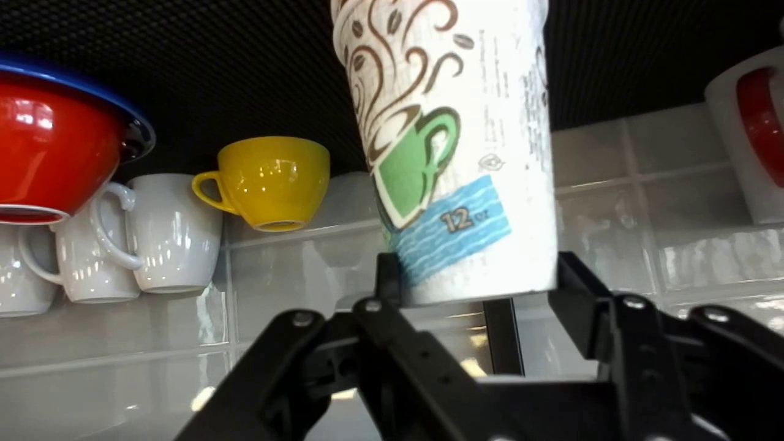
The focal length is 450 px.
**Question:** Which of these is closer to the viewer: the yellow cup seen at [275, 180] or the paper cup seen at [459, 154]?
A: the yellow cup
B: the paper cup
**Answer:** B: the paper cup

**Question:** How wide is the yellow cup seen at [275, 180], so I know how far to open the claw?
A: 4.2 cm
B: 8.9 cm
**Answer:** B: 8.9 cm

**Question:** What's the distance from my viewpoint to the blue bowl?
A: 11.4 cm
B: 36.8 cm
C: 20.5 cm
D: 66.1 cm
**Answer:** C: 20.5 cm

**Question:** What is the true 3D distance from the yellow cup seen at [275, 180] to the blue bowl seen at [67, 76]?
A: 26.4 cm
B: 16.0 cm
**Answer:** B: 16.0 cm

